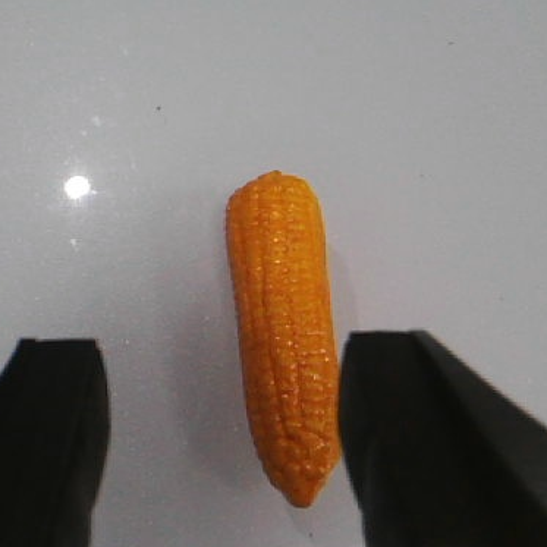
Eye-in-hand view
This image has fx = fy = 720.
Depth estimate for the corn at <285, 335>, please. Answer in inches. 11.0 in
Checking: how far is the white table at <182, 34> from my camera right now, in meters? 0.415 m
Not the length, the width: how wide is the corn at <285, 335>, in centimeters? 3.8 cm
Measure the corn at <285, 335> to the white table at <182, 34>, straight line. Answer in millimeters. 204 mm
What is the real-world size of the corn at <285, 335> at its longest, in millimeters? 136 mm
